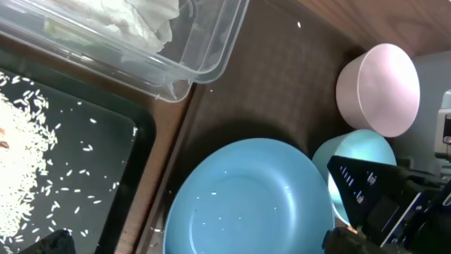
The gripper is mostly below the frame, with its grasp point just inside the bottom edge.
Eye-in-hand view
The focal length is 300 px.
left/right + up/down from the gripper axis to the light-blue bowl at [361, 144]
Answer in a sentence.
Shift 206 millimeters right and 93 millimeters down.
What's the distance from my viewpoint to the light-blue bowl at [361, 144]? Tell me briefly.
Maybe 368 millimeters.
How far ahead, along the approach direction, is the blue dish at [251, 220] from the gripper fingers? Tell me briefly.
Around 195 millimeters to go.
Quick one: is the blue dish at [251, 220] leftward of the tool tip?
No.
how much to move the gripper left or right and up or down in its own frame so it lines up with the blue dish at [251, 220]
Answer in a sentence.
Move 62 millimeters right and 161 millimeters down.
